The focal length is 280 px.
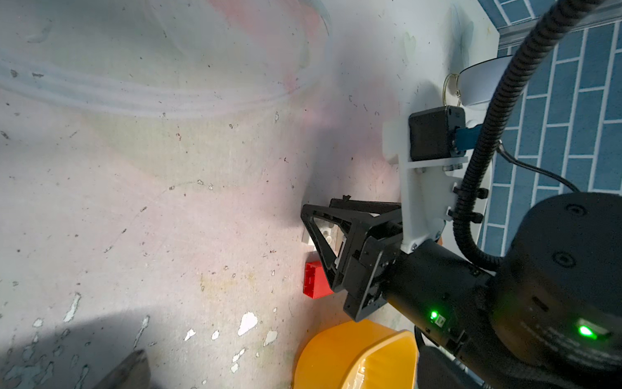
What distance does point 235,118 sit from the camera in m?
0.218

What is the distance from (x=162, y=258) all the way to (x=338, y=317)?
23.2 centimetres

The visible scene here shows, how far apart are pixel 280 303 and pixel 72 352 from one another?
6.57 inches

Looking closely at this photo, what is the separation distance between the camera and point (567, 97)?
2.162 feet

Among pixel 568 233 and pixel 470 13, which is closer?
pixel 568 233

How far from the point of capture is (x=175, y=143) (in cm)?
18.7

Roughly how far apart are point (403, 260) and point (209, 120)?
6.81 inches

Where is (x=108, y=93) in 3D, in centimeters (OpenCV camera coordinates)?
(-12.3, -5.7, 15.7)

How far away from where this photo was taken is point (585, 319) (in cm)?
9.8

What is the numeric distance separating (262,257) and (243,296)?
0.035 meters

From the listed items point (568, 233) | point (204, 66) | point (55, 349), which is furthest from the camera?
point (204, 66)

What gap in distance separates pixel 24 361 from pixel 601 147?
2.954 feet

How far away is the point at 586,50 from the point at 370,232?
740mm

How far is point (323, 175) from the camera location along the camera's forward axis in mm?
300

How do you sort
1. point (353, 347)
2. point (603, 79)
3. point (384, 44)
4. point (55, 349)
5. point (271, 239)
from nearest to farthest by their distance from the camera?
point (55, 349) < point (271, 239) < point (353, 347) < point (384, 44) < point (603, 79)

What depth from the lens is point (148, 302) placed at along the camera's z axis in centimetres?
18.4

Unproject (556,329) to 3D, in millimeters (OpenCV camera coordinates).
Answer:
(86, 44, 107)

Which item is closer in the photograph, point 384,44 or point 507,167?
point 384,44

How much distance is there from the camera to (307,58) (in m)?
0.268

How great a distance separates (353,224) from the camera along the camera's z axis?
0.220 meters

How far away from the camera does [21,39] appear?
0.129 metres

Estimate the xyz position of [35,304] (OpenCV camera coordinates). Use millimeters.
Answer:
(-156, 58, 140)

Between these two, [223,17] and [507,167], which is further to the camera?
[507,167]
